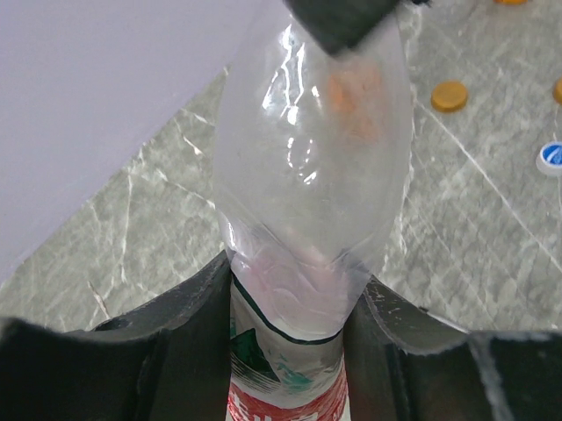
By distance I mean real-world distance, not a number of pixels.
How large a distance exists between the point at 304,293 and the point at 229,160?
4.0 cm

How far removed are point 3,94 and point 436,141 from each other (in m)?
0.49

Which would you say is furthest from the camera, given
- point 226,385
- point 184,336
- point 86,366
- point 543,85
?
point 543,85

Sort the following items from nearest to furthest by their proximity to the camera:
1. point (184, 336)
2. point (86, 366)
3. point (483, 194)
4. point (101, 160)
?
point (86, 366)
point (184, 336)
point (483, 194)
point (101, 160)

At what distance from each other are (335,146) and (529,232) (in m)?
0.34

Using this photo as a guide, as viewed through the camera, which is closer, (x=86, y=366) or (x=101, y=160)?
(x=86, y=366)

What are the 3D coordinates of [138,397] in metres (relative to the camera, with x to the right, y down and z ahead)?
(-0.023, 0.031, 0.064)

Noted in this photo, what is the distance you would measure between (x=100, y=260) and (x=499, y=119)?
0.52 metres

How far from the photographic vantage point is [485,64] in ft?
1.43

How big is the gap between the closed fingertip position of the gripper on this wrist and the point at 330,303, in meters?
0.05

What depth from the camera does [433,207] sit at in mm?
385

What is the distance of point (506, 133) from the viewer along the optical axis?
39.0 cm

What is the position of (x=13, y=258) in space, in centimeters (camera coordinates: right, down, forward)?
(-37.5, 6.7, 55.7)

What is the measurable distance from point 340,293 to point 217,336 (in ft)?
0.13

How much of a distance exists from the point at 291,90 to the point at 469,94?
16.36 inches

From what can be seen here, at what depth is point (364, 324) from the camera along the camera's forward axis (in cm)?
8.8

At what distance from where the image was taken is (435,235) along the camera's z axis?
14.61 inches

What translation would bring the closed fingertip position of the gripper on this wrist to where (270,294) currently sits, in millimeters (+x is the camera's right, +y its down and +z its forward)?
(-8, 4, -49)

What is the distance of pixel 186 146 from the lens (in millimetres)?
550

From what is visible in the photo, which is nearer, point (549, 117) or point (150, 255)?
point (549, 117)

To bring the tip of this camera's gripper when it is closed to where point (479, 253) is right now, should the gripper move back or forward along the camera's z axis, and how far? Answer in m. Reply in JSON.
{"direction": "forward", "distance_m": 0.200}

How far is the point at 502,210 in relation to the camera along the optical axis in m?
0.36

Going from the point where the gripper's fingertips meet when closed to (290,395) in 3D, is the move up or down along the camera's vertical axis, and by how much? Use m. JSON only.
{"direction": "down", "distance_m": 0.038}

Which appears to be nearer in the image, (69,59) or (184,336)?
(184,336)

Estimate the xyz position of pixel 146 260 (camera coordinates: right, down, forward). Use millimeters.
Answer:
(-168, 62, 487)

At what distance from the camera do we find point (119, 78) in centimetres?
51.4

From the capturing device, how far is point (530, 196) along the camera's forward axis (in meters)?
0.35
